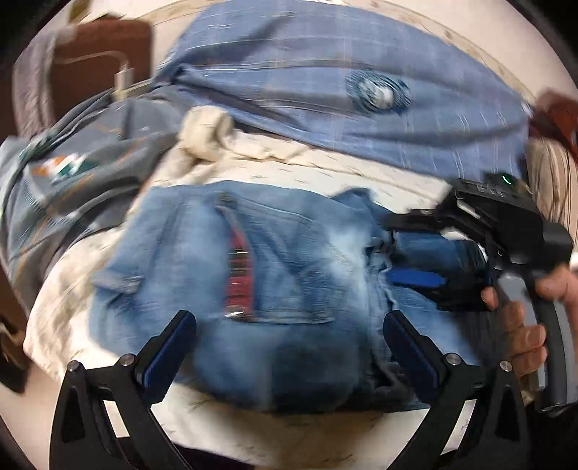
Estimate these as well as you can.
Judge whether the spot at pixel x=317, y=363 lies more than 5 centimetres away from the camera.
yes
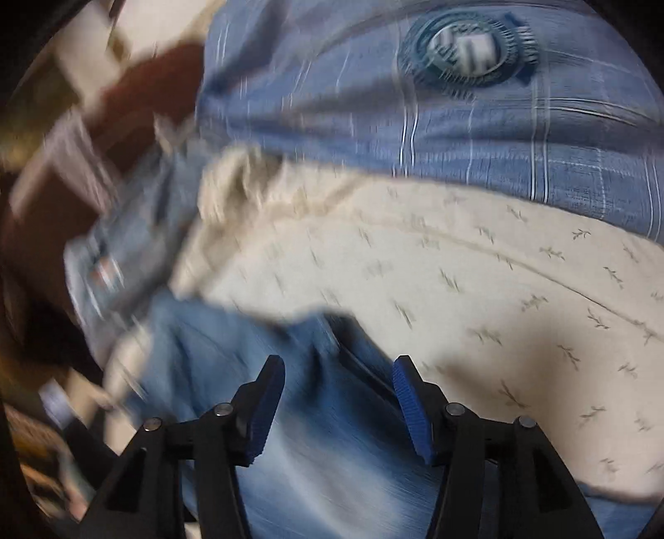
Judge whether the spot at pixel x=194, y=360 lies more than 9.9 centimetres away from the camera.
yes
